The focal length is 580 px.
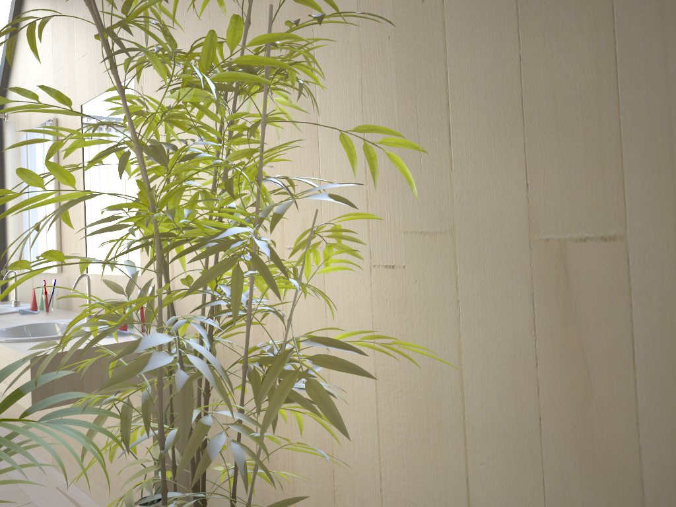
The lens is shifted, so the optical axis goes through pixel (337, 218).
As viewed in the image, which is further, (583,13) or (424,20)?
(424,20)

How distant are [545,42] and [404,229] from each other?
514 mm

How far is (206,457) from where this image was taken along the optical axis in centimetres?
81

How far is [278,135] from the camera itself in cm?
134

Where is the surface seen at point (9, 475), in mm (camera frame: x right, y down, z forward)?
(-1632, 1278, 2904)

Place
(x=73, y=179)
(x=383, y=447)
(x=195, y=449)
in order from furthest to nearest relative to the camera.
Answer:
1. (x=383, y=447)
2. (x=73, y=179)
3. (x=195, y=449)

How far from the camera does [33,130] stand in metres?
1.07

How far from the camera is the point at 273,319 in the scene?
179 cm

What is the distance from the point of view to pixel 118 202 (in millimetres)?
2671

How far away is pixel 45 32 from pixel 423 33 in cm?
290

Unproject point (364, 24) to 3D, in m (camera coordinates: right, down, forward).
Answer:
(0.07, -0.49, 1.48)

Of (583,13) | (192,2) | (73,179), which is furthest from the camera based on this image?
(192,2)

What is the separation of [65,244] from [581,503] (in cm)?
291

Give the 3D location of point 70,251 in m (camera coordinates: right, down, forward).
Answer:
(-1.44, 0.18, 3.15)

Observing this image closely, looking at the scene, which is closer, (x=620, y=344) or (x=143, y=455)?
(x=620, y=344)

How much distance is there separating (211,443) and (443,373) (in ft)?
2.09

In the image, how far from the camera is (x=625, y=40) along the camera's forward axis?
1014 millimetres

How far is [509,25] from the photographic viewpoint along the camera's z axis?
3.87ft

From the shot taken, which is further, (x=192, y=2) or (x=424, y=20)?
(x=424, y=20)

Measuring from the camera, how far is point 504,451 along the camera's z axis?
1203 millimetres

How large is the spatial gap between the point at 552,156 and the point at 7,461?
3.28 feet

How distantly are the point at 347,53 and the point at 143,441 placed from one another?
5.28ft

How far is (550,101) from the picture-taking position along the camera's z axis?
44.0 inches
